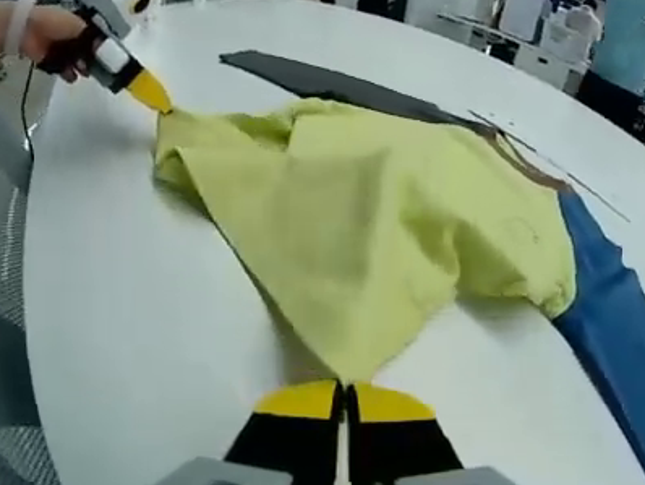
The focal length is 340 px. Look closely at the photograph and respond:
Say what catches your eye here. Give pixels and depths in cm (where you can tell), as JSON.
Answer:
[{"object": "blue strip", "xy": [634, 360]}, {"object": "yellow garment", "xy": [378, 214]}, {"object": "white table", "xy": [156, 343], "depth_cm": 15.8}]

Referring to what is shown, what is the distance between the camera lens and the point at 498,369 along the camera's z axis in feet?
0.540

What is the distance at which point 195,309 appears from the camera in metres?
0.176

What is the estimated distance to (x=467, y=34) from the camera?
2.194 m

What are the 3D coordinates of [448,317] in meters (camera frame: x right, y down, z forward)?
(0.073, 0.045, 0.188)

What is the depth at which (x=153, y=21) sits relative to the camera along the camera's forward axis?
839mm

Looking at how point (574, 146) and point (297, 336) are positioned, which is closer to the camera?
point (297, 336)

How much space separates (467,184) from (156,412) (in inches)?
11.35

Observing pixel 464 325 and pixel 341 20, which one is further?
pixel 341 20

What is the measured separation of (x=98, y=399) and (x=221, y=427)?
0.065 m

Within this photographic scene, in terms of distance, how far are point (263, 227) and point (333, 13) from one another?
1.182 m

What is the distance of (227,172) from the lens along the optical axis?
0.235 metres

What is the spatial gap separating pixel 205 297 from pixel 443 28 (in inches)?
114.92

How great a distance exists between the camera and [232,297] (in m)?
0.185

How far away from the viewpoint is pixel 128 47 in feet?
1.884

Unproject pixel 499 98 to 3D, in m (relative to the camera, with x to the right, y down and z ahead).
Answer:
(0.331, -0.267, 0.536)

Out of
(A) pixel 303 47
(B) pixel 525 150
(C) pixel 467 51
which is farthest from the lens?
(C) pixel 467 51

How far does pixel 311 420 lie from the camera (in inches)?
3.30
